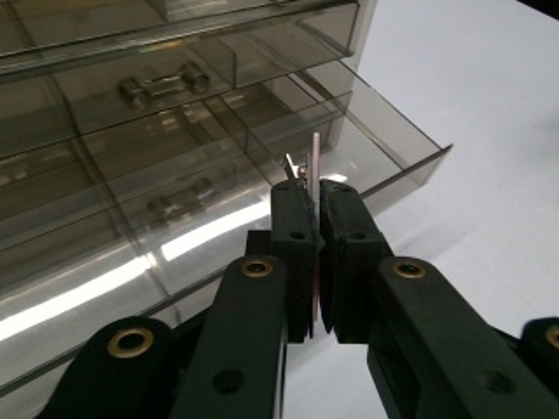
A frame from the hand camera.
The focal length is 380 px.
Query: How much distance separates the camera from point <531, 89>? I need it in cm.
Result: Around 35 cm.
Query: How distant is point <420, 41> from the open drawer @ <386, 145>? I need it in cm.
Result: Looks like 24 cm.
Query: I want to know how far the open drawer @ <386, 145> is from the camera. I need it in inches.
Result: The depth is 8 in.
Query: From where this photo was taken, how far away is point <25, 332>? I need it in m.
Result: I'd say 0.17 m.
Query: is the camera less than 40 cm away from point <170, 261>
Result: Yes.
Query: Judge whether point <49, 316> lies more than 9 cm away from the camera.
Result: Yes.
